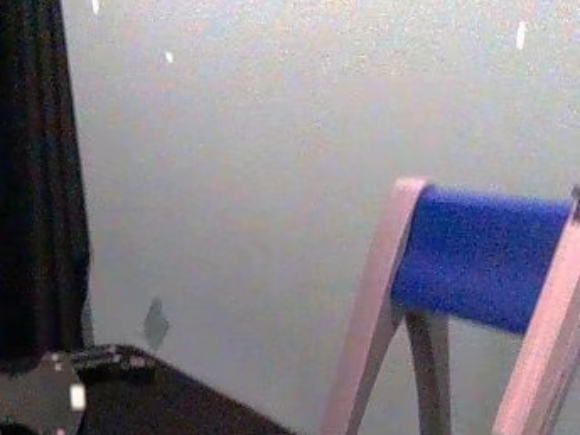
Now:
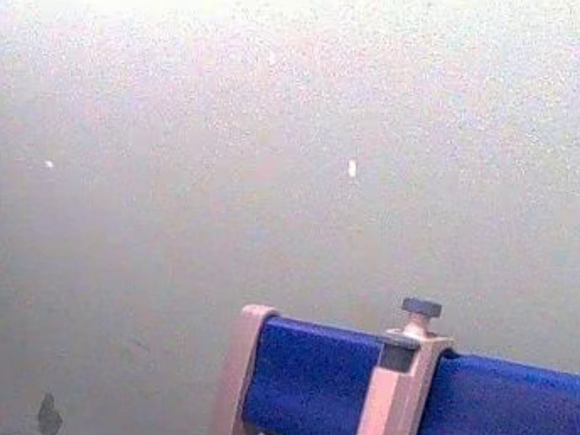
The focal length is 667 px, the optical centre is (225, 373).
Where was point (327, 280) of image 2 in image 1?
[478, 164]
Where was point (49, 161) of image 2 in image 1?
[169, 53]
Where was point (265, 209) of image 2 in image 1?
[410, 90]
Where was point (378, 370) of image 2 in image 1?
[569, 228]
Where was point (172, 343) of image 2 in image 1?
[293, 241]
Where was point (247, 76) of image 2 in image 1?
out of view
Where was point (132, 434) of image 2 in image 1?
[243, 337]
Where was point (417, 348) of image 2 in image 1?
out of view
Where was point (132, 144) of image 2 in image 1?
[261, 28]
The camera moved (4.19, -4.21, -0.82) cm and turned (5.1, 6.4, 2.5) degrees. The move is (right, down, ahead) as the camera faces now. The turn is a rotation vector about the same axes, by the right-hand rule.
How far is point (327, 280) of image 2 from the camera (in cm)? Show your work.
In image 1: (478, 164)
Lens distortion: small
With the camera's turn undone = (478, 164) rotated by (-5.1, -6.4, -2.5) degrees = (384, 225)
Parallax in x = 384 - 327 = 57 px
Pixels from centre = 384 - 225 = 159 px
Depth = (focal length * move right - pixels from centre * move ahead) / parallax = (667 * 4.19 - 159 * (-0.82)) / 57 = (2794.73 - (-130.38)) / 57 = 2925.11 / 57 = 51.3 cm
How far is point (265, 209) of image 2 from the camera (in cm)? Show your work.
In image 1: (410, 90)
Lens distortion: small
With the camera's turn undone = (410, 90) rotated by (-5.1, -6.4, -2.5) degrees = (317, 157)
Parallax in x = 317 - 265 = 52 px
Pixels from centre = 317 - 225 = 92 px
Depth = (focal length * move right - pixels from centre * move ahead) / parallax = (667 * 4.19 - 92 * (-0.82)) / 52 = (2794.73 - (-75.44)) / 52 = 2870.17 / 52 = 55.2 cm
